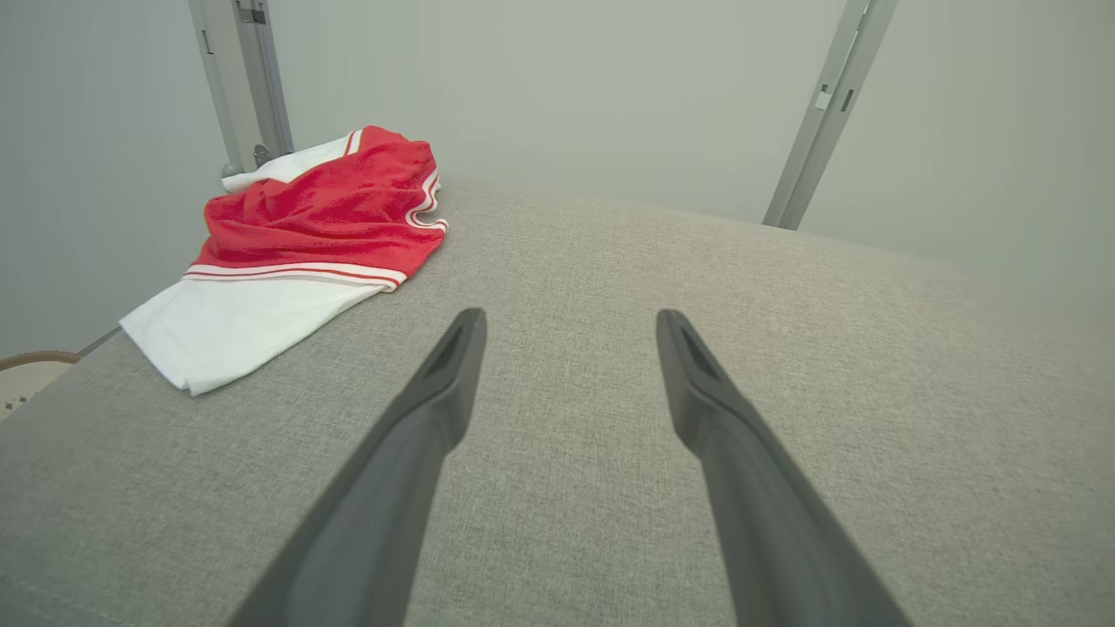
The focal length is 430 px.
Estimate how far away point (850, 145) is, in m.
0.715
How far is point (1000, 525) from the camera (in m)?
0.196
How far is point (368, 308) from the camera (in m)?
0.279
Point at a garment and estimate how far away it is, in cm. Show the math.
Position in the image: (319, 240)
Opposite edges: (131, 337), (435, 162)
Size in the image = √((435 − 131)² + (337 − 162)²) = 351 px
Real size ≈ 26.9 cm
Distance from the camera = focal length × real size ÷ size in the image = 430 × 26.9 ÷ 351 = 33.0 cm
